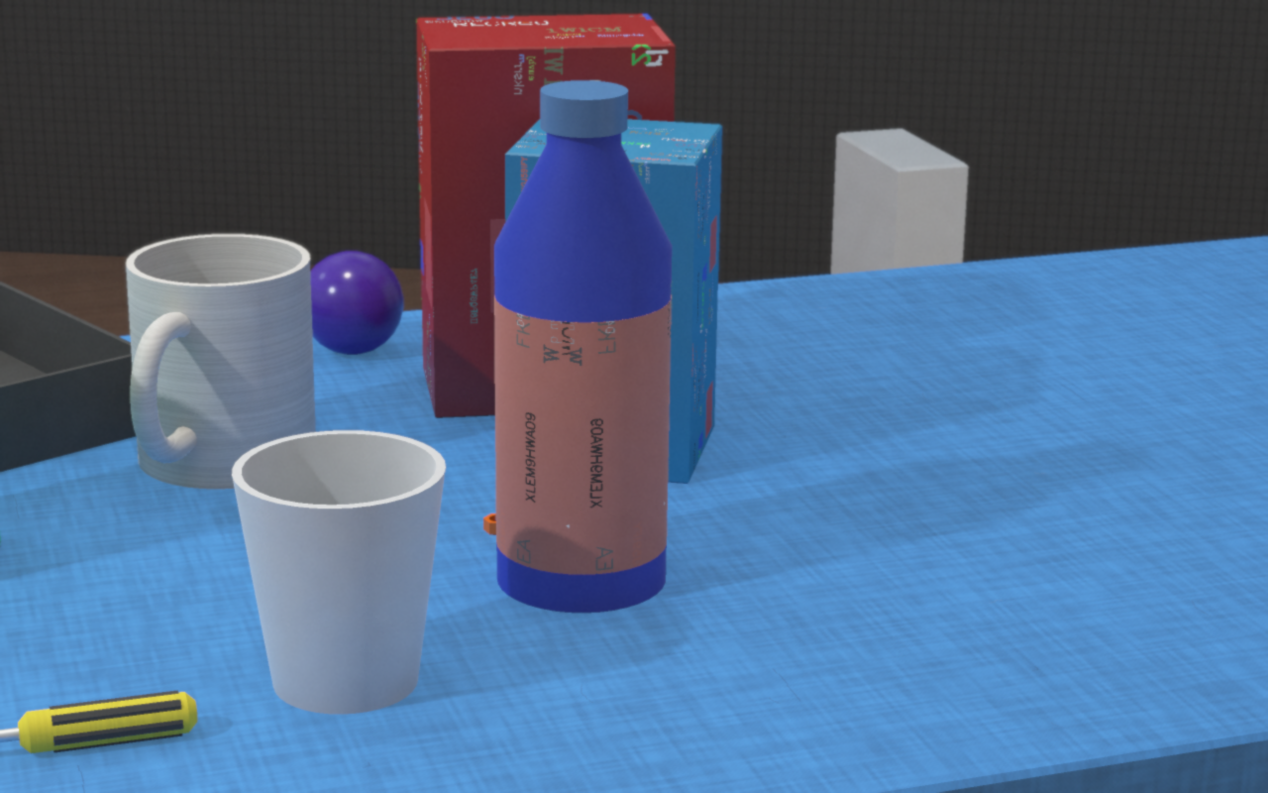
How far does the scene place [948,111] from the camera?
4.30 meters

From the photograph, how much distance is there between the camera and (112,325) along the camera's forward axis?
164.23 inches

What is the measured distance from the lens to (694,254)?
37.36 inches

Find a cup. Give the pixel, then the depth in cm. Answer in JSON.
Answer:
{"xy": [341, 562], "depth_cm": 76.1}

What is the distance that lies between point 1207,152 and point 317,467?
12.047 feet

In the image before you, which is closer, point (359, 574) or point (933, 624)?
point (359, 574)

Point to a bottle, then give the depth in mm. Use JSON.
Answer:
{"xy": [582, 368], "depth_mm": 831}

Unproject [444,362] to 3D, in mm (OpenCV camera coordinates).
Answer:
(-81, -15, 1038)

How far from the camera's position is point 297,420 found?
978 millimetres

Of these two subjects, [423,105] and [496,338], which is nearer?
[496,338]

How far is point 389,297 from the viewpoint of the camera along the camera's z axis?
1.11 m

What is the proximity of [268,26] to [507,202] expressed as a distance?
3.53 metres

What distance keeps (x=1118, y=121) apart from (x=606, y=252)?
359.1cm

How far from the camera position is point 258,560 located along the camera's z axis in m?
0.77

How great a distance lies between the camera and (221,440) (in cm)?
96.1

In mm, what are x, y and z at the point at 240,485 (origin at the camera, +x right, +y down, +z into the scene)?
(-125, 28, 769)

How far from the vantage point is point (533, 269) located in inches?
32.45

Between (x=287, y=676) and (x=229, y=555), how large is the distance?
0.13 meters

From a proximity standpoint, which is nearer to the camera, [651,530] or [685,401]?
[651,530]
